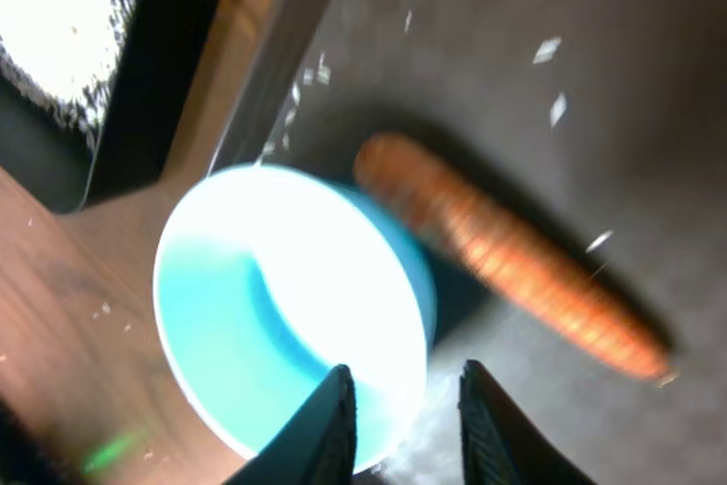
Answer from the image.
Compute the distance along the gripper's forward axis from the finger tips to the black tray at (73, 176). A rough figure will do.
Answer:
About 16 cm, forward only.
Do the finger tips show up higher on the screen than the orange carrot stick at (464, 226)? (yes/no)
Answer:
No.
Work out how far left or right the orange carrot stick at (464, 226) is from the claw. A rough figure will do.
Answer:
2 cm right to line up with the orange carrot stick.
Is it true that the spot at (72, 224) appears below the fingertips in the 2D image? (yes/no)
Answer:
No.
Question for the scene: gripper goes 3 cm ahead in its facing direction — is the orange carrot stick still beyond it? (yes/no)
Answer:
yes
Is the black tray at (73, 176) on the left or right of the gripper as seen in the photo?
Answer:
I'm going with left.
